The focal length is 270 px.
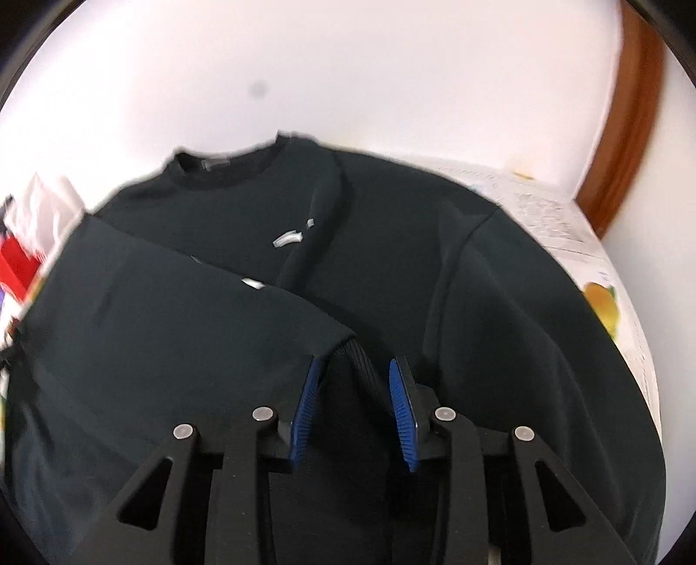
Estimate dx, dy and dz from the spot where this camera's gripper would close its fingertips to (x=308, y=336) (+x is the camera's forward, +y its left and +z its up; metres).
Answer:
(0.017, 0.026, 0.014)

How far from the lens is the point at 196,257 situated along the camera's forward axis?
0.207 meters

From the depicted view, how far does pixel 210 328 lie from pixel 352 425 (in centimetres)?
10.7

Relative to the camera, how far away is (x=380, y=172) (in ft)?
0.817

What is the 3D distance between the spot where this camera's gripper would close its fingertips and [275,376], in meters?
0.044

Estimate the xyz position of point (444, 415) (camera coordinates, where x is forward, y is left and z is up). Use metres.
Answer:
(0.076, -0.029, -0.038)

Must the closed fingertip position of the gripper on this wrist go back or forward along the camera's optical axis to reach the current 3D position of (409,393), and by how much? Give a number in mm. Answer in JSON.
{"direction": "back", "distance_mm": 40}

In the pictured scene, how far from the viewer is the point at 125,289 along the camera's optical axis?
0.572 ft

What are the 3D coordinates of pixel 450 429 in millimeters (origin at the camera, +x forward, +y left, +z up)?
(69, -29, -39)

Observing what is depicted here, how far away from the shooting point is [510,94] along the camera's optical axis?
0.617 ft

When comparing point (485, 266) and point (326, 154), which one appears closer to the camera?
point (485, 266)

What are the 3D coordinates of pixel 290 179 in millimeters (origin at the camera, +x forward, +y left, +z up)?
(252, 63, 120)

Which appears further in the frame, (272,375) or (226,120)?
(226,120)

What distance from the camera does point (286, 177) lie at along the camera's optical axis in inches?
9.99

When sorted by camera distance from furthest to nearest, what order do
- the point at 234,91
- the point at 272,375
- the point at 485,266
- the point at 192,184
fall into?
the point at 192,184 > the point at 234,91 > the point at 485,266 > the point at 272,375

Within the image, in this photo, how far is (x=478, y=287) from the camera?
0.163 metres

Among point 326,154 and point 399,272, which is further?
point 326,154

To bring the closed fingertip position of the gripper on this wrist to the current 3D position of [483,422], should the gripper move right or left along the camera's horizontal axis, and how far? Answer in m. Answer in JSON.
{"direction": "right", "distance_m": 0.069}

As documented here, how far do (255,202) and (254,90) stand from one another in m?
0.137

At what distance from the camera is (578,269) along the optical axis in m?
0.197

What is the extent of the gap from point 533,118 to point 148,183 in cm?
48.1

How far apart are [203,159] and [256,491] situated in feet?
1.200

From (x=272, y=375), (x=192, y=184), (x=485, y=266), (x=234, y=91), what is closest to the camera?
(x=272, y=375)

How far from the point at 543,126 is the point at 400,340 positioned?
0.982 ft

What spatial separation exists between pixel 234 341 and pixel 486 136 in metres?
0.320

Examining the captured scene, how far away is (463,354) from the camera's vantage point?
146 millimetres

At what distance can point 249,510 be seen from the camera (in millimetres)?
40
